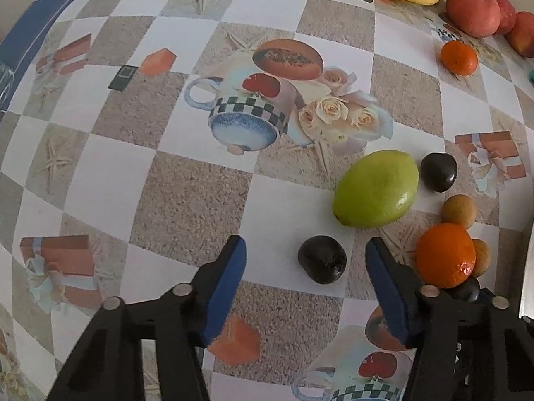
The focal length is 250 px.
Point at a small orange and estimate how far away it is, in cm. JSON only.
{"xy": [444, 256], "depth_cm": 12.1}
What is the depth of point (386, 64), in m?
0.192
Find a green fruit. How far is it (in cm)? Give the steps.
Pixel: (376, 191)
Endpoints: (370, 227), (381, 150)
Size in the image = √((381 - 370)² + (227 - 150)²) = 78 px
True size ≈ 4.1 cm
Depth = focal length × true size / size in the image = 250 × 4.1 / 78 = 13.1 cm
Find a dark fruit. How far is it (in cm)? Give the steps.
Pixel: (323, 258)
Endpoints: (306, 272), (340, 245)
Size in the image = √((340 - 306)² + (272 - 245)²) = 43 px
True size ≈ 2.2 cm
Depth = focal length × true size / size in the image = 250 × 2.2 / 43 = 12.8 cm
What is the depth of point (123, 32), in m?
0.167
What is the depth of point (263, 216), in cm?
14.3
